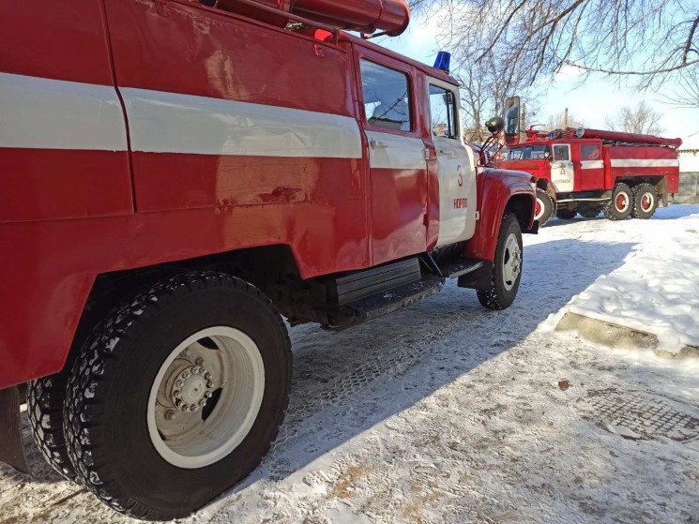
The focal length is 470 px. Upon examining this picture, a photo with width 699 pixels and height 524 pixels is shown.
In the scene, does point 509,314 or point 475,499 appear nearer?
point 475,499

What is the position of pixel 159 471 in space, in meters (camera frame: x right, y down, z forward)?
(-0.81, 0.89, 2.01)

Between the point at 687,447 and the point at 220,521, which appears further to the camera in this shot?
the point at 687,447

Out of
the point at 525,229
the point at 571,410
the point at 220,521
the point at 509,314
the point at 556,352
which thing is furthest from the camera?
the point at 525,229

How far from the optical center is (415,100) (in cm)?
408

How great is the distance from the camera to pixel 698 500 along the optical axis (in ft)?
6.99

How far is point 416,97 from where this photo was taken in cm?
409

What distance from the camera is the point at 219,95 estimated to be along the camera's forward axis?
7.31ft

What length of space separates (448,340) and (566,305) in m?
1.93

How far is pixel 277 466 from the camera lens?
2482 millimetres

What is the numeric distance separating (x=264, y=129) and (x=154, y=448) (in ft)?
5.10

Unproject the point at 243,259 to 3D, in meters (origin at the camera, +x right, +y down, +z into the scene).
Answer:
(-0.63, -0.02, 2.83)

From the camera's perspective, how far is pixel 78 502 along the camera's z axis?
2.22 meters

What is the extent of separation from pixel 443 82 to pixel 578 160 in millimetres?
11388

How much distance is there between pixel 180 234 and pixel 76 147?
0.53m

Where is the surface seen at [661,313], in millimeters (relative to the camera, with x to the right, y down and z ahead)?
(2924, 483, 4434)

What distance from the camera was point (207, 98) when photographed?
2162 millimetres

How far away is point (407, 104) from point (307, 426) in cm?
271

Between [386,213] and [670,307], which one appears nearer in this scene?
[386,213]

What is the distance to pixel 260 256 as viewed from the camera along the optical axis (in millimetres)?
2838

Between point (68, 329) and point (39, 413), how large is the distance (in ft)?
1.76

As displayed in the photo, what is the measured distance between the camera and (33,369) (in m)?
1.67

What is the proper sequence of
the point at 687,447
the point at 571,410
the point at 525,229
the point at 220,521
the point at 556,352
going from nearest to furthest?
the point at 220,521, the point at 687,447, the point at 571,410, the point at 556,352, the point at 525,229
